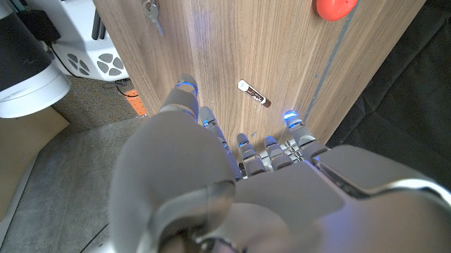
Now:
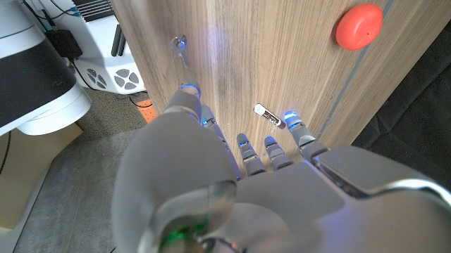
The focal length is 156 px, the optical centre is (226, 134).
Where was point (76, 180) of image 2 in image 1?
[65, 173]
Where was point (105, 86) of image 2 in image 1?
[88, 73]
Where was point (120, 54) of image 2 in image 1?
[102, 37]
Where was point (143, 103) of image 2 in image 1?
[131, 93]
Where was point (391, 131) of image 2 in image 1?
[376, 110]
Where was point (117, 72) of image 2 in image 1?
[100, 57]
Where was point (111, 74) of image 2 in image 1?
[94, 59]
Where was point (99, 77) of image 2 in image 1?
[80, 63]
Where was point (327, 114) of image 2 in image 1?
[312, 93]
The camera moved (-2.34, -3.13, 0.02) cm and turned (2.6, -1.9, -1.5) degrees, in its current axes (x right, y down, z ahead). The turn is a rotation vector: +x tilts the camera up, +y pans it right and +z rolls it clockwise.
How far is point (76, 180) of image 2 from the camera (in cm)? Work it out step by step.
In image 1: (65, 173)
Lens distortion: small
Corrected for the turn = (65, 173) rotated by (-2.6, 1.9, 1.5) degrees = (73, 175)
Parallax in y = 175 - 180 = -5 px, too small to triangulate
Estimated depth: about 101.4 cm
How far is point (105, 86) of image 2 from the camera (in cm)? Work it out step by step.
In image 1: (88, 73)
Lens distortion: small, but non-square pixels can throw off triangulation
Estimated depth: about 75.6 cm
